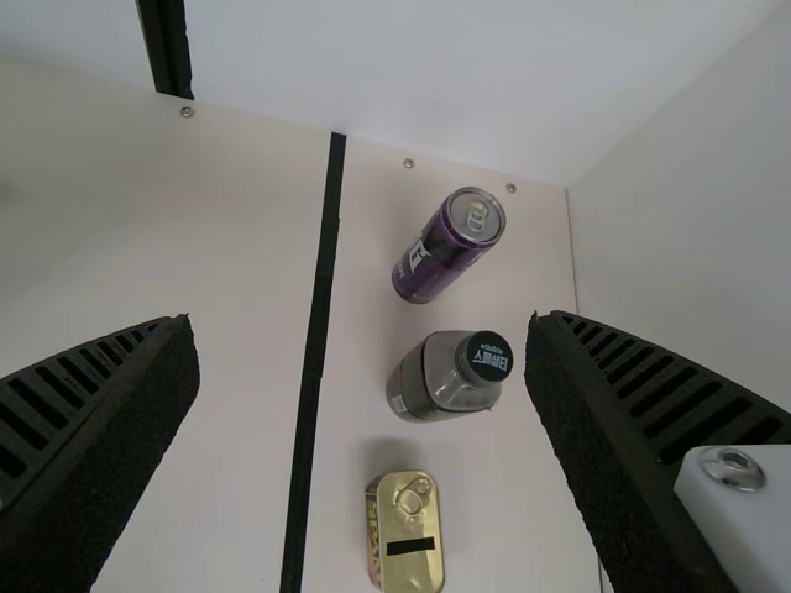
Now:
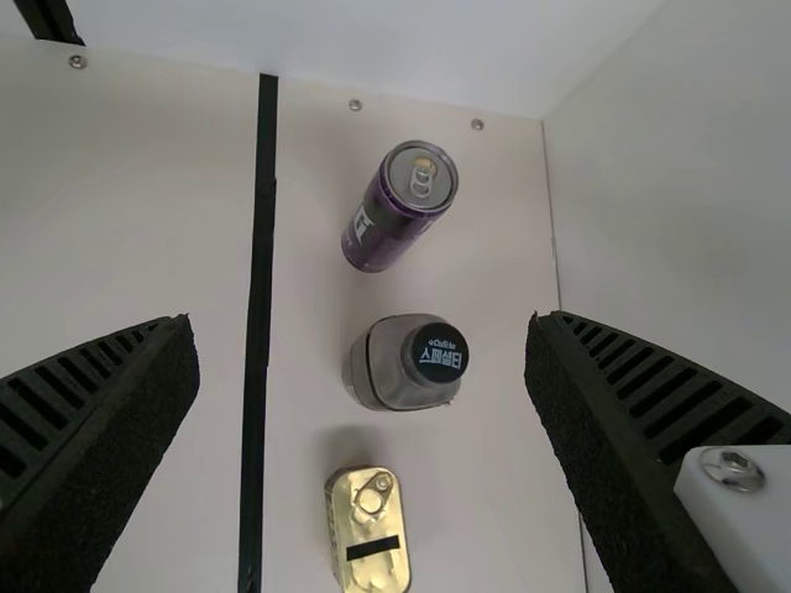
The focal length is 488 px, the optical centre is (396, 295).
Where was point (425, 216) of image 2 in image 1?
[477, 247]
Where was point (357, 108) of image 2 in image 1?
[410, 166]
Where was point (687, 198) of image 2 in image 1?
[696, 251]
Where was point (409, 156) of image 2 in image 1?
[466, 199]
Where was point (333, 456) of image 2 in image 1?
[373, 465]
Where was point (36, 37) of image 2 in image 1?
[157, 90]
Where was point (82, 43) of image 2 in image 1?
[192, 98]
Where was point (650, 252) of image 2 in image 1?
[664, 298]
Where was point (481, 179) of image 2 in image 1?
[513, 234]
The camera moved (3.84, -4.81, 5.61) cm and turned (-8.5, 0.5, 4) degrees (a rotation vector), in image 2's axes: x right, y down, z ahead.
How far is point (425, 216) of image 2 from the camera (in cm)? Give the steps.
Match in image 1: (477, 247)
Lens distortion: small
With the camera's turn undone = (477, 247) rotated by (8.5, -0.5, -4) degrees = (469, 167)
Shift in y = 167 − 216 = -49 px
Pixels from centre = 167 − 295 = -128 px
Depth = (focal length × move down − pixels from centre × move ahead) ÷ shift = (488 × (-4.81) − (-128) × 5.61) ÷ (-49) = (-2347.28 − (-718.08)) ÷ (-49) = -1629.2 ÷ (-49) = 33.2 cm
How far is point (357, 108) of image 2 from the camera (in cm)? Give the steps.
Match in image 1: (410, 166)
Lens distortion: small
With the camera's turn undone = (410, 166) rotated by (8.5, -0.5, -4) degrees = (394, 84)
Shift in x = 394 − 357 = 37 px
Pixels from centre = 394 − 396 = -2 px
Depth = (focal length × move right − pixels from centre × move ahead) ÷ shift = (488 × 3.84 − (-2) × 5.61) ÷ 37 = (1873.92 − (-11.22)) ÷ 37 = 1885.14 ÷ 37 = 50.9 cm
